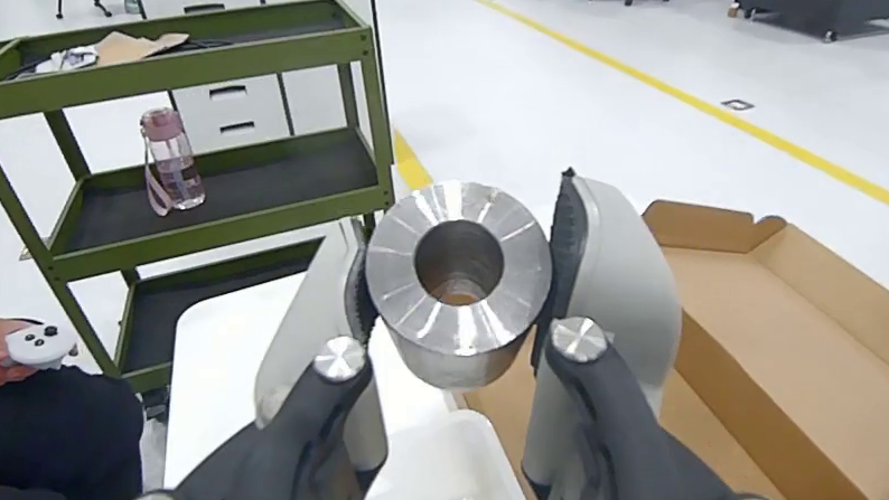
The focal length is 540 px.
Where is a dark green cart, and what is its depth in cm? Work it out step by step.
Position in the image: (115, 215)
Edge pixels: (28, 248), (342, 3)
Size in pixels = √((342 - 28)² + (248 - 3)²) = 398 px
Real size ≈ 73.2 cm
Distance from the camera = focal length · real size / size in pixels = 540 · 73.2 / 398 = 99.3 cm
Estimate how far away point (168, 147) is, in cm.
106.1
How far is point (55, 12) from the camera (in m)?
3.62
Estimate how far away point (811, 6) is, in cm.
301.4
